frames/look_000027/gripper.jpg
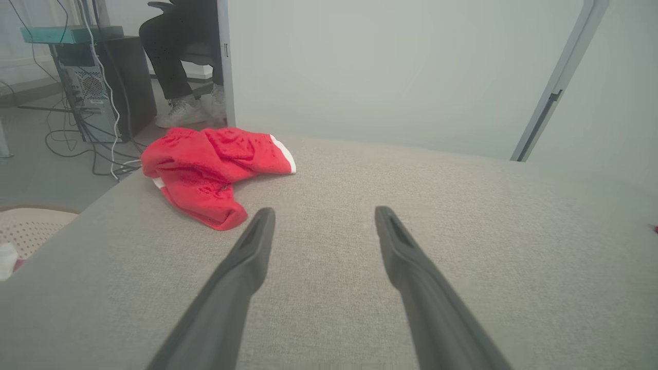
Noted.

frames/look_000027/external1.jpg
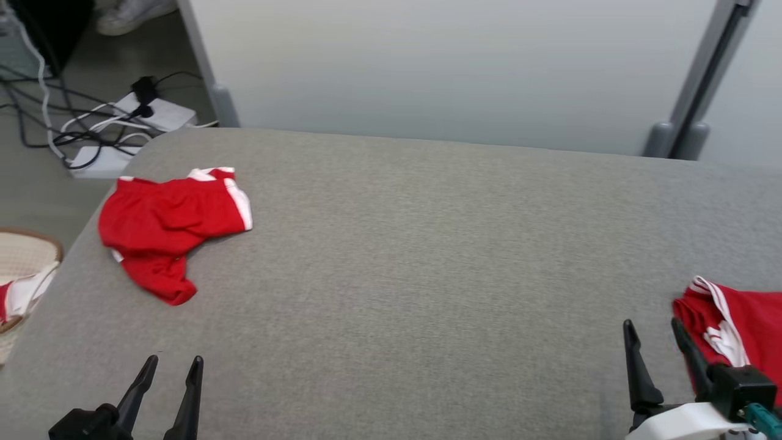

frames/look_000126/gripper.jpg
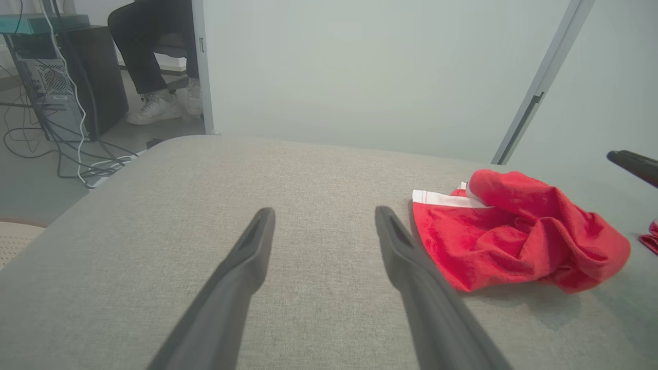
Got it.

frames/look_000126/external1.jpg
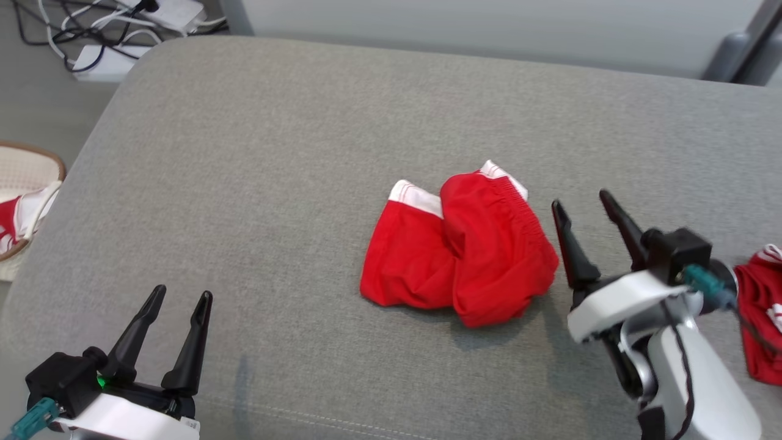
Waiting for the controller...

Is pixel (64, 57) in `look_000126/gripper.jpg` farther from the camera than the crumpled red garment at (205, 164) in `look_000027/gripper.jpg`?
yes
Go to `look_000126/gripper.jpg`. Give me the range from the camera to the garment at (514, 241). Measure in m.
about 0.244 meters
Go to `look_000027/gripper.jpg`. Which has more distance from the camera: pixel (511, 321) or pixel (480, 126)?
pixel (480, 126)
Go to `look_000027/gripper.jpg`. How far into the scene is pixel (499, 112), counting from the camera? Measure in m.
about 0.779 meters
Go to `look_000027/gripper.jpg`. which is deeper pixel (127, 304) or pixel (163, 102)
pixel (163, 102)
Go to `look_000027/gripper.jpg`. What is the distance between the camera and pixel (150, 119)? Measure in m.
about 1.522 meters
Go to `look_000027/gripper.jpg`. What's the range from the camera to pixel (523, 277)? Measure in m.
about 0.250 meters
